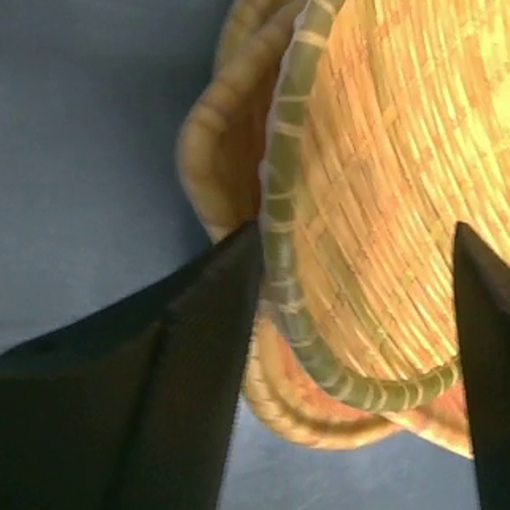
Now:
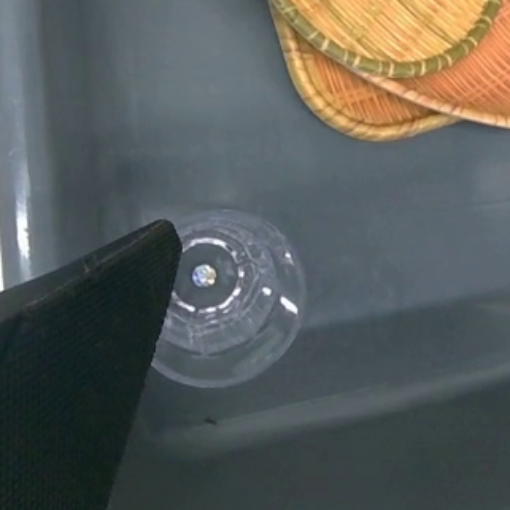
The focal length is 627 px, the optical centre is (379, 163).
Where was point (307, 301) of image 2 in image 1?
out of view
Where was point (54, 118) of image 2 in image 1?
out of view
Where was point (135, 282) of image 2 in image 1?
on the gripper
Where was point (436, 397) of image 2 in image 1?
out of view
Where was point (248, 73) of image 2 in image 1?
hidden
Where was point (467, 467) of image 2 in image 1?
out of view
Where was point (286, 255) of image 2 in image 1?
out of view
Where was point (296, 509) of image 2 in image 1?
out of view
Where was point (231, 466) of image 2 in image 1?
out of view
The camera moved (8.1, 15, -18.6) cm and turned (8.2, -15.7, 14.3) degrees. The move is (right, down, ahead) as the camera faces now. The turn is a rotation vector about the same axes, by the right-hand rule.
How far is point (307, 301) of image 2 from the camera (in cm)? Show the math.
Match in image 1: out of view, so can't triangulate
Depth by eye ≈ 40.0 cm
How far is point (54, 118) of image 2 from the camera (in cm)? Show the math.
Match in image 1: out of view, so can't triangulate
Depth by eye ≈ 23.9 cm
